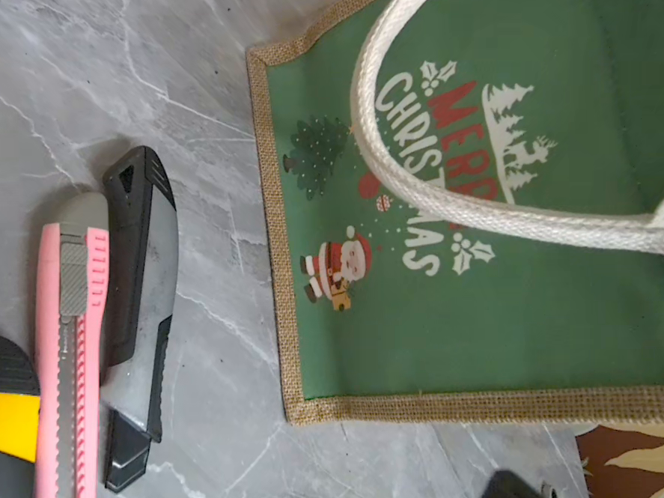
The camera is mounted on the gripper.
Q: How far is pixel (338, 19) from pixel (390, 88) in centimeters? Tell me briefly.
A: Pixel (338, 19) and pixel (390, 88) are 7.1 centimeters apart.
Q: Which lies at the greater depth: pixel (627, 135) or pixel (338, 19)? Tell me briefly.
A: For pixel (627, 135) versus pixel (338, 19), the deeper object is pixel (338, 19).
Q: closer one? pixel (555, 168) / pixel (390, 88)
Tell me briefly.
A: Of pixel (555, 168) and pixel (390, 88), the shallower in depth is pixel (555, 168).
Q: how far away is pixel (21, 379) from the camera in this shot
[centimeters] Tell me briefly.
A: Pixel (21, 379) is at a depth of 18.4 centimeters.
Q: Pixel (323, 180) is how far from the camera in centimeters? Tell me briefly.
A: Measured from the camera, pixel (323, 180) is 33.2 centimeters away.
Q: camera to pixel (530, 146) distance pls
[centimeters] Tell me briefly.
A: In this image, the depth of pixel (530, 146) is roughly 25.6 centimeters.
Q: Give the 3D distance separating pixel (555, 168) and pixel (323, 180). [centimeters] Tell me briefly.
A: Measured in 3D, the distance from pixel (555, 168) to pixel (323, 180) is 13.4 centimeters.
